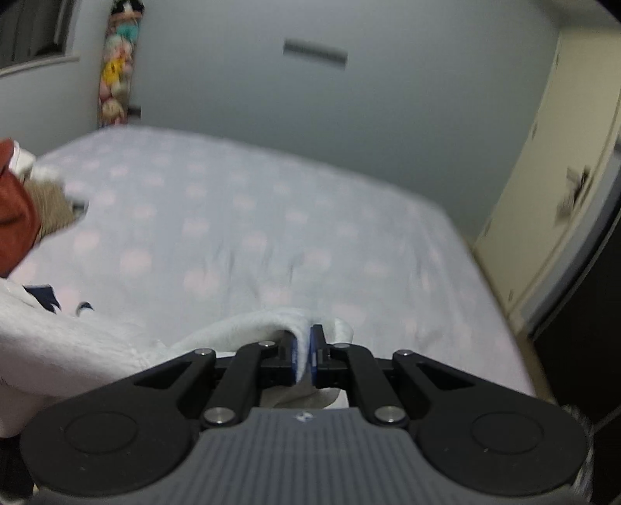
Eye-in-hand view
the pale bed sheet at pixel x=252, y=233 camera distance:
2 feet.
range offset the cream wardrobe at pixel x=543, y=194 behind the spot at x=254, y=494:
4 feet.
real distance the spot at x=254, y=494 to the spot at x=373, y=74:
6 feet.
